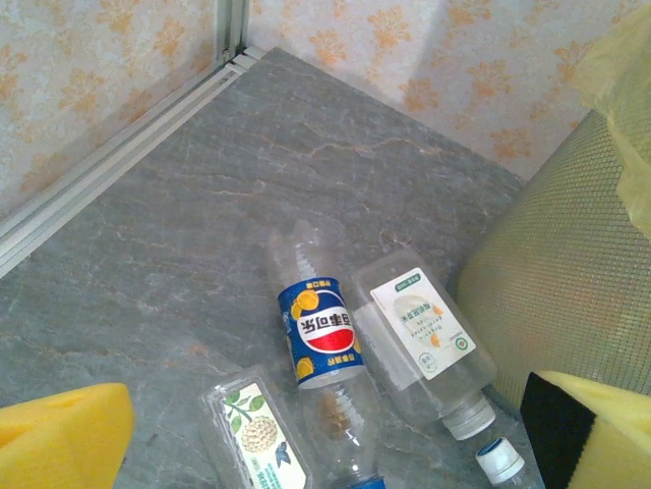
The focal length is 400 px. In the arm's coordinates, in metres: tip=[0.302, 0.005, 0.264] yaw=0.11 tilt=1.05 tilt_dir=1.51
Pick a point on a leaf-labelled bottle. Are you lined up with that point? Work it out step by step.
Leaf-labelled bottle: pixel (254, 434)
Going straight down, the gripper lands at: (243, 463)
Gap right in the picture ≈ 0.006 m
Gap up in the picture ≈ 0.017 m
Picture right, in the arm's axes = (cos(yaw), sin(yaw)) = (cos(0.11), sin(0.11)) = (0.994, 0.110)
Picture up, in the arm's axes = (-sin(yaw), cos(yaw)) = (-0.110, 0.994)
Move = gap right * picture right + gap up * picture up = 0.006 * (0.994, 0.110) + 0.017 * (-0.110, 0.994) = (0.004, 0.018) m
Goal = tip + move = (0.302, 0.005) + (0.004, 0.018) = (0.306, 0.023) m
Length of the move = sqrt(0.004^2 + 0.018^2) = 0.018 m
Lined up (within 0.02 m)? 0.018 < 0.02, so yes
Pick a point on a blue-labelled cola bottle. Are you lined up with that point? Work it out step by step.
Blue-labelled cola bottle: pixel (320, 336)
Going straight down, the gripper lands at: (243, 463)
Gap right in the picture ≈ 0.051 m
Gap up in the picture ≈ 0.089 m
Picture right, in the arm's axes = (cos(yaw), sin(yaw)) = (cos(0.11), sin(0.11)) = (0.994, 0.110)
Picture up, in the arm's axes = (-sin(yaw), cos(yaw)) = (-0.110, 0.994)
Move = gap right * picture right + gap up * picture up = 0.051 * (0.994, 0.110) + 0.089 * (-0.110, 0.994) = (0.041, 0.094) m
Goal = tip + move = (0.302, 0.005) + (0.041, 0.094) = (0.343, 0.099) m
Length of the move = sqrt(0.041^2 + 0.094^2) = 0.103 m
Lined up (within 0.02 m)? 0.103 >= 0.02, so no
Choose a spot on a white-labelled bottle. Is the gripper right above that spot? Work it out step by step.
White-labelled bottle: pixel (421, 326)
Going straight down, the gripper lands at: (243, 463)
Gap right in the picture ≈ 0.143 m
Gap up in the picture ≈ 0.108 m
Picture right, in the arm's axes = (cos(yaw), sin(yaw)) = (cos(0.11), sin(0.11)) = (0.994, 0.110)
Picture up, in the arm's axes = (-sin(yaw), cos(yaw)) = (-0.110, 0.994)
Move = gap right * picture right + gap up * picture up = 0.143 * (0.994, 0.110) + 0.108 * (-0.110, 0.994) = (0.130, 0.123) m
Goal = tip + move = (0.302, 0.005) + (0.130, 0.123) = (0.432, 0.128) m
Length of the move = sqrt(0.130^2 + 0.123^2) = 0.179 m
Lined up (within 0.02 m)? 0.179 >= 0.02, so no
